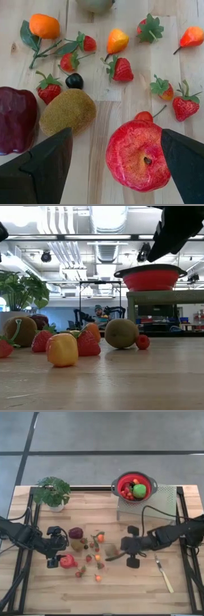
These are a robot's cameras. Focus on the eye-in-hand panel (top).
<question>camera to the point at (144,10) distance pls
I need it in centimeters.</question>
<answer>The depth of the point at (144,10) is 29.5 cm.</answer>
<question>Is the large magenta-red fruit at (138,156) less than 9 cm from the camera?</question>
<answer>no</answer>
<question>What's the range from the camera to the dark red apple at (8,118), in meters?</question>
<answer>Along the camera's viewing axis, the dark red apple at (8,118) is 0.207 m out.</answer>
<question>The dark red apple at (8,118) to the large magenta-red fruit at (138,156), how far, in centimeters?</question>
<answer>The segment joining the dark red apple at (8,118) and the large magenta-red fruit at (138,156) has a length of 14.8 cm.</answer>
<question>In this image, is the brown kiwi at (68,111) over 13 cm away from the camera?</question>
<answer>yes</answer>
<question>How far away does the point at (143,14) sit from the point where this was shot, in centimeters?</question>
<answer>The camera sees the point at (143,14) at a depth of 29.4 cm.</answer>
